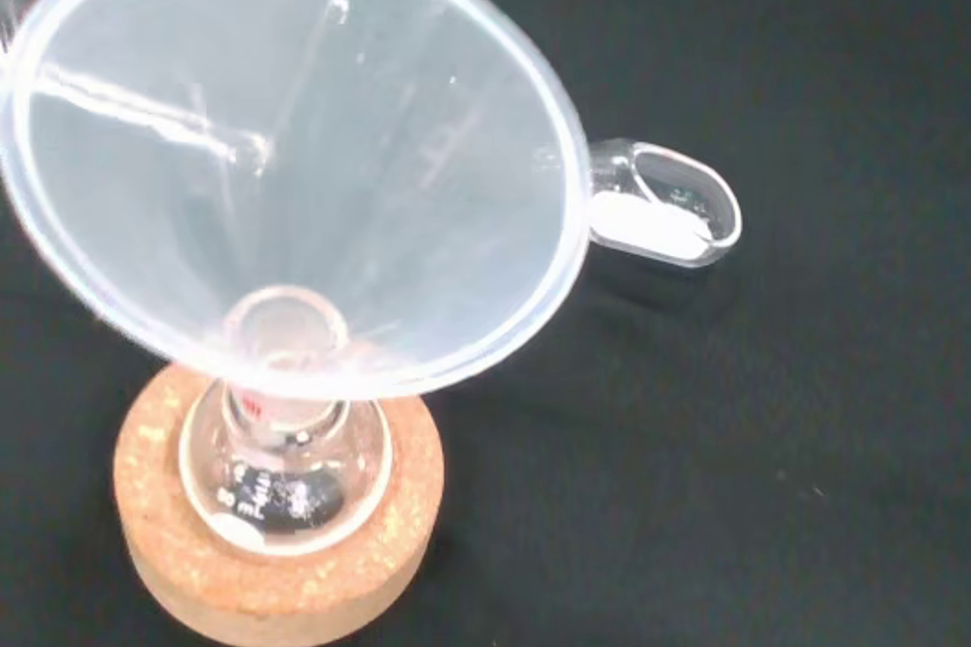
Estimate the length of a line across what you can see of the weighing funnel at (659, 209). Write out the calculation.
Real size ≈ 3.9 cm
Edge pixels: (646, 259), (676, 152)
Size in pixels = √((676 - 646)² + (259 - 152)²) = 111 px
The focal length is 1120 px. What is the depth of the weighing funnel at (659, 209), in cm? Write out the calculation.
Distance = focal length · real size / size in pixels = 1120 · 3.9 / 111 = 39.4 cm
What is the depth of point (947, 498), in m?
0.369
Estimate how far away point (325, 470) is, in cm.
27.0
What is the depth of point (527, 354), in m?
0.351
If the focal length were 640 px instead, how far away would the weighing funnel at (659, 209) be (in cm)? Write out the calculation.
Distance = focal length · real size / size in pixels = 640 · 3.9 / 111 = 22.5 cm
